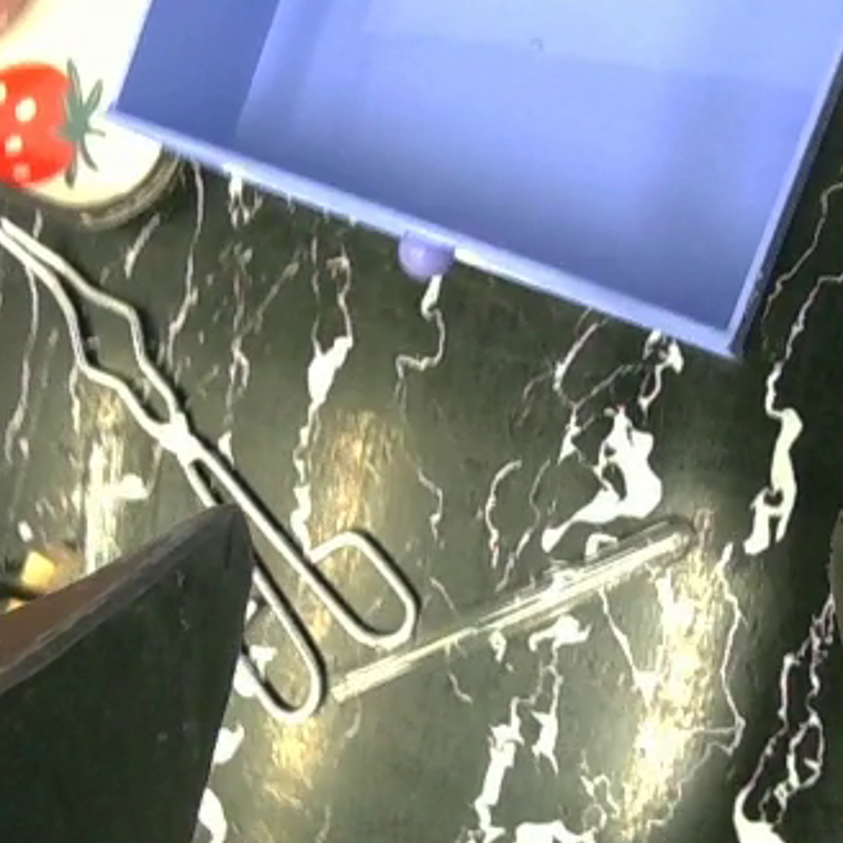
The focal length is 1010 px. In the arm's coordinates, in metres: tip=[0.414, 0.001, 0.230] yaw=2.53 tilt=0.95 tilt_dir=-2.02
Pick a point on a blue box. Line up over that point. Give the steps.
Blue box: pixel (525, 21)
Where the gripper would land: (677, 490)
Gap right in the image ≈ -0.053 m
Gap up in the image ≈ 0.174 m
Image right, in the arm's axes = (cos(yaw), sin(yaw)) = (cos(2.53), sin(2.53)) = (-0.819, 0.574)
Image up, in the arm's axes = (-sin(yaw), cos(yaw)) = (-0.574, -0.819)
Move = gap right * image right + gap up * image up = -0.053 * (-0.819, 0.574) + 0.174 * (-0.574, -0.819) = (-0.056, -0.173) m
Goal = tip + move = (0.414, 0.001) + (-0.056, -0.173) = (0.358, -0.172) m
Distance to move = sqrt((-0.056)^2 + (-0.173)^2) = 0.182 m
Lined up already (within 0.02 m)? 0.182 >= 0.02, so no
